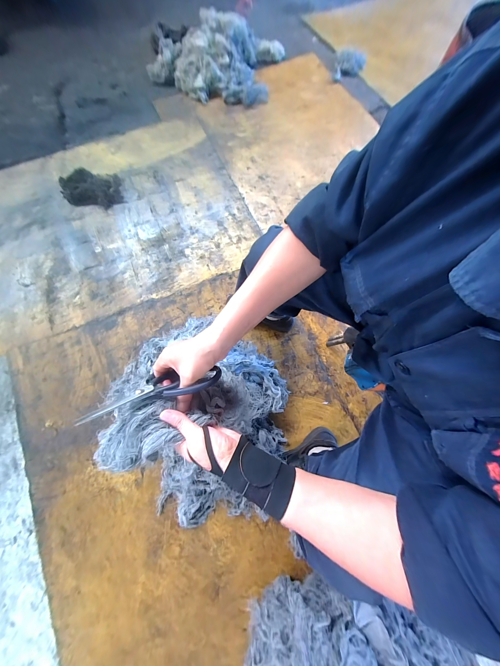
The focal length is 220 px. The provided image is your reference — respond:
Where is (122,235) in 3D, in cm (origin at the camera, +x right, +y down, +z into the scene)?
(-56.3, -43.0, 95.7)

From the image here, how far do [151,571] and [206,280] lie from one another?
3.088 ft

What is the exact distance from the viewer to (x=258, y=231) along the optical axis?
94.2cm

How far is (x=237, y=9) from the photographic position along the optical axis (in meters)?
1.15

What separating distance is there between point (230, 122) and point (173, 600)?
6.374ft

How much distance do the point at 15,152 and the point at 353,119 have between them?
1714 mm

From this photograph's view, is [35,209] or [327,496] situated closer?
[327,496]

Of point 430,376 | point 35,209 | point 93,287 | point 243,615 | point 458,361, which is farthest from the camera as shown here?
point 35,209

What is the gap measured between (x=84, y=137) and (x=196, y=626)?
210.3 cm

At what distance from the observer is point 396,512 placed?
0.24m

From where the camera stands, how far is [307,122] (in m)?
1.09

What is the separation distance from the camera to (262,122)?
1.12 metres

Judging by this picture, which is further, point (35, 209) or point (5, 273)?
point (35, 209)

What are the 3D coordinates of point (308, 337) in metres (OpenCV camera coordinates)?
(0.221, 0.016, 0.819)

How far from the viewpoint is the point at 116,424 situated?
0.29 metres

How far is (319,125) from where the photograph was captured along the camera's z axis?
107.7cm

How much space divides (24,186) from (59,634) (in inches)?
66.18

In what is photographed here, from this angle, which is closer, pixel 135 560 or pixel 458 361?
pixel 458 361

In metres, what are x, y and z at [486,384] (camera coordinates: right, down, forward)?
(0.212, 0.046, 0.195)

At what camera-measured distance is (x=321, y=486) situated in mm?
268

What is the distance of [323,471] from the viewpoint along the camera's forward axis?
364mm

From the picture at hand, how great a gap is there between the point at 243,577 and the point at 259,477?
2.139ft

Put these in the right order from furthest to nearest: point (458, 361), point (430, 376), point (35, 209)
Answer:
point (35, 209) → point (430, 376) → point (458, 361)
